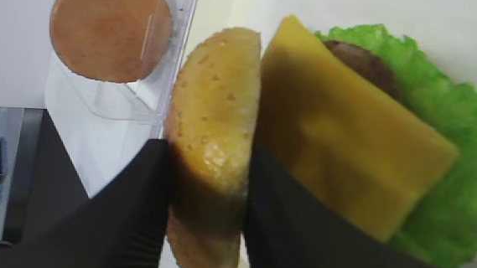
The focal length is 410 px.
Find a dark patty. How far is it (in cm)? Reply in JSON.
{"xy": [363, 62], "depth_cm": 14.5}
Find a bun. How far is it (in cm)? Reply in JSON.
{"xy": [213, 99], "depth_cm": 11.1}
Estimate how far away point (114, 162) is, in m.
0.451
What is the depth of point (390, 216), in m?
0.125
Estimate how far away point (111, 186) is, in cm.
8.8
